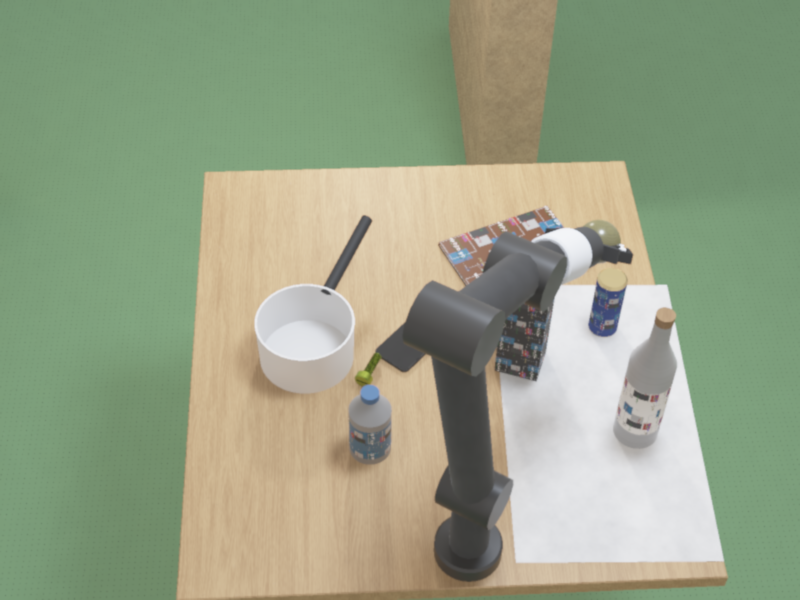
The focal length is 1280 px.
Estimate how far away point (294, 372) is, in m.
2.159
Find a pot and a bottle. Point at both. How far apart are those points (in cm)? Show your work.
Pot: pixel (309, 329), depth ≈ 229.3 cm
Bottle: pixel (370, 426), depth ≈ 203.0 cm
Gap in the image plane ≈ 18.7 cm
Depth gap = 229.3 - 203.0 = 26.3 cm
Total distance = sqrt(gap in the image plane^2 + depth gap^2) = sqrt(18.7^2 + 26.3^2) = 32.3 cm
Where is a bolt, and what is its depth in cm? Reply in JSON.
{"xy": [368, 371], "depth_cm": 221.0}
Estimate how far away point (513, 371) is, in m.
2.226
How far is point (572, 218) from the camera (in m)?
2.493
